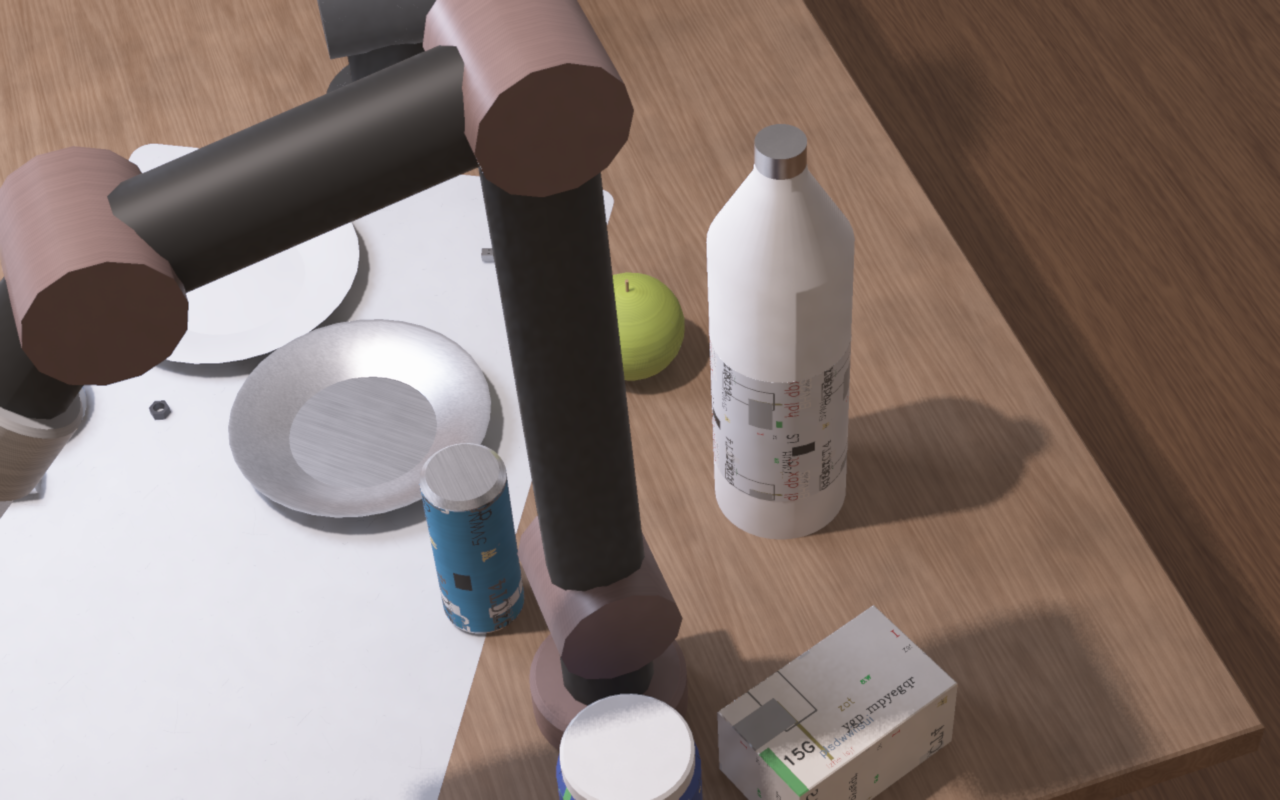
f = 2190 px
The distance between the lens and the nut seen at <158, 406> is 1.55m.
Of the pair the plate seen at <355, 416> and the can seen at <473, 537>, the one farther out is the plate.
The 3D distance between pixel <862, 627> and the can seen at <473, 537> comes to 0.24m.
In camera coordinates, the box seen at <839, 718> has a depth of 1.28m.
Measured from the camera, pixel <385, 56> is 1.65m away.
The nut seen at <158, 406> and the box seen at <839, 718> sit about 0.56m from each other.
